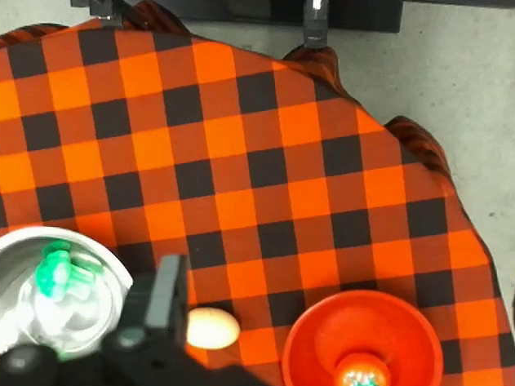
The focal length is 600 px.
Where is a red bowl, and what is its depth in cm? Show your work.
Pixel: (361, 321)
Endpoints: (281, 359), (439, 347)
Apparent span = √((439 − 281)² + (359 − 347)²) = 158 px
Physical span ≈ 16.3 cm
Distance from the camera = focal length × physical span ÷ apparent span = 600 × 16.3 ÷ 158 = 61.9 cm
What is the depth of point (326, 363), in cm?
68.1
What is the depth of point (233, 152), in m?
0.65
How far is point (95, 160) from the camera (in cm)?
66.9
